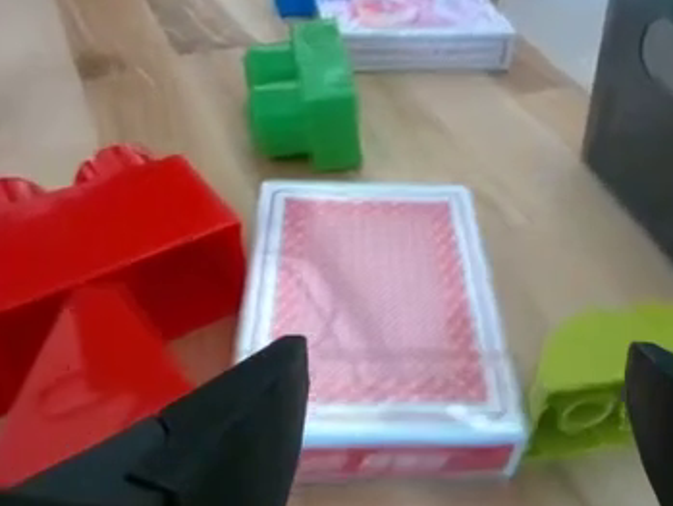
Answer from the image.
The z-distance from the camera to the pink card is 16.4 centimetres.
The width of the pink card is 6.6 centimetres.
